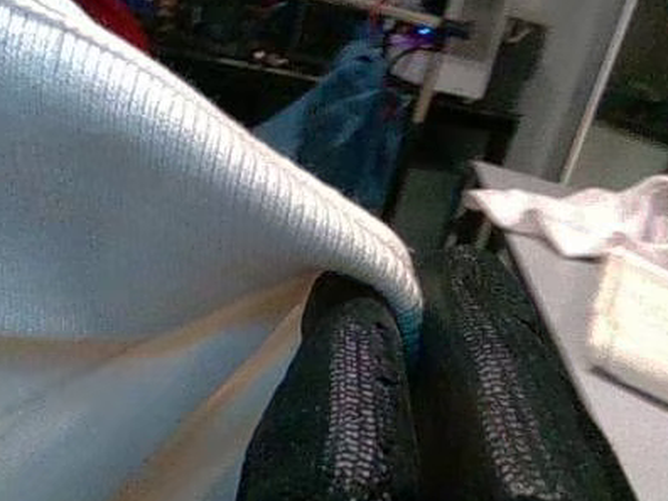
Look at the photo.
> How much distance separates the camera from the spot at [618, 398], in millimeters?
Its depth is about 413 mm.
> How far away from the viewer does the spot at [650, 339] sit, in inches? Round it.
Roughly 19 in from the viewpoint.
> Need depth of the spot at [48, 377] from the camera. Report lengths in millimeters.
The depth is 117 mm.
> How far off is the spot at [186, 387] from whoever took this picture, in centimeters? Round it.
Looks like 9 cm.
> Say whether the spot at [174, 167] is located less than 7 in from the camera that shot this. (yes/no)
Yes.
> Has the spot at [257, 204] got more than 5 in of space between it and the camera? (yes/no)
No.
